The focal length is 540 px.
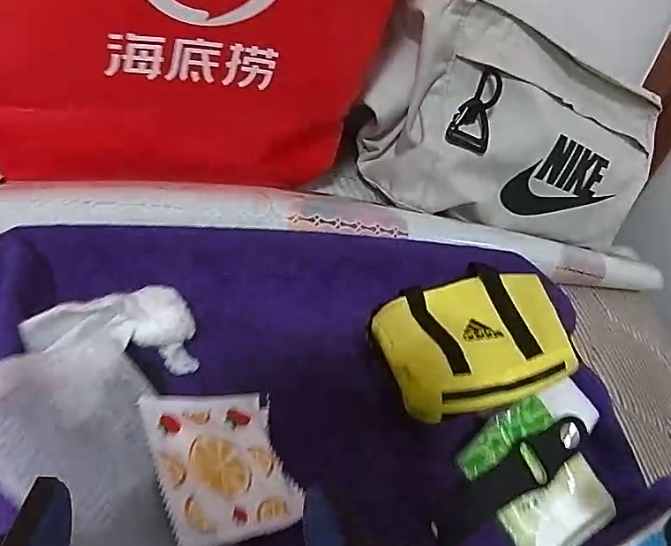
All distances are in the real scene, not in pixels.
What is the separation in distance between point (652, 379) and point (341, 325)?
0.337 meters

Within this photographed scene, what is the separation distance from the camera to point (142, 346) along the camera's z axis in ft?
0.761

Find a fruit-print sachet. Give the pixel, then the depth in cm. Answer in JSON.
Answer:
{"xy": [223, 473], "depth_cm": 19.7}

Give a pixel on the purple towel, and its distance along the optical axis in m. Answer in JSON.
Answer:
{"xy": [285, 305], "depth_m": 0.288}

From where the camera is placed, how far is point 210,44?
0.919ft

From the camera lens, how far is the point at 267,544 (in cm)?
19.4

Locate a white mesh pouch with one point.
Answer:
(56, 437)

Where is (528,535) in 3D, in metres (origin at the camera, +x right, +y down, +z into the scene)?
(0.101, 0.119, 0.230)

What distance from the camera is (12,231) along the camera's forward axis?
0.213 m

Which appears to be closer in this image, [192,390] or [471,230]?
[192,390]

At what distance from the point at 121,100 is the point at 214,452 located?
20.3 centimetres

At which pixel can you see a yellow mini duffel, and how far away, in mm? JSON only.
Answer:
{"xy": [471, 358], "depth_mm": 262}

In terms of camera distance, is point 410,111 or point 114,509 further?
point 410,111

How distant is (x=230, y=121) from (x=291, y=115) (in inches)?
1.54

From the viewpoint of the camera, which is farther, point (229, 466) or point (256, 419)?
point (256, 419)

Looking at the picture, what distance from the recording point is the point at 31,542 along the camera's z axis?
7.6cm

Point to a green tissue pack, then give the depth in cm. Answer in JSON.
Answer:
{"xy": [569, 511], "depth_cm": 22.9}

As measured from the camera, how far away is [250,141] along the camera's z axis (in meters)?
0.335

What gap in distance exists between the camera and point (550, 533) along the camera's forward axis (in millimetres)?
227

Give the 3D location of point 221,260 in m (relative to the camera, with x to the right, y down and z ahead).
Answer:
(-0.057, -0.007, 0.269)

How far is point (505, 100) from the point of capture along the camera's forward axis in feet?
1.234

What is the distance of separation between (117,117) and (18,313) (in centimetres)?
14.7
